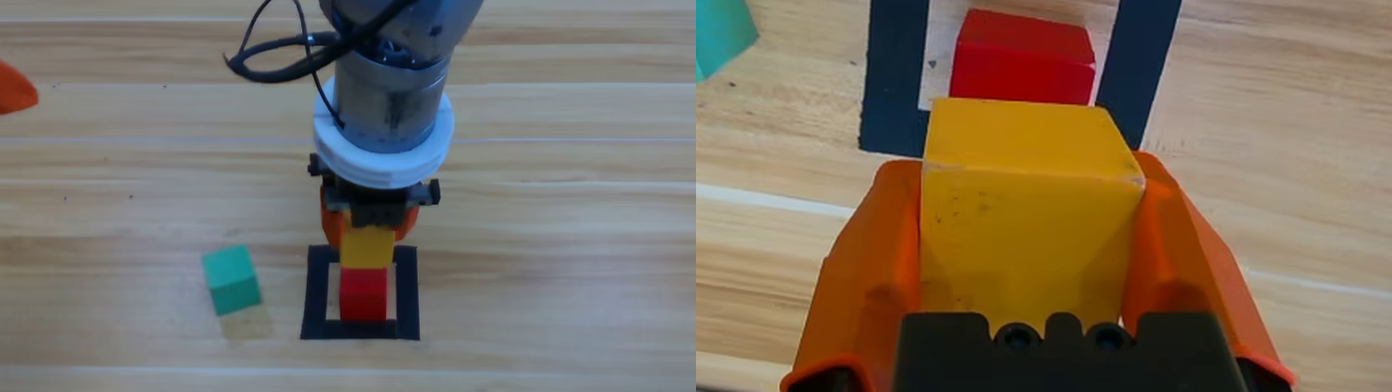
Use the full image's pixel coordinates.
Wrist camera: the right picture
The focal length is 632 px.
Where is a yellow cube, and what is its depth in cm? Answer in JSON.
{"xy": [1028, 207], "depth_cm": 12.3}
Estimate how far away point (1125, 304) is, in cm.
13.0
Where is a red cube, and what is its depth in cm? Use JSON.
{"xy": [1024, 58], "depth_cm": 17.5}
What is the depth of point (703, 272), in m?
0.267
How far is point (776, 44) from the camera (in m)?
0.220
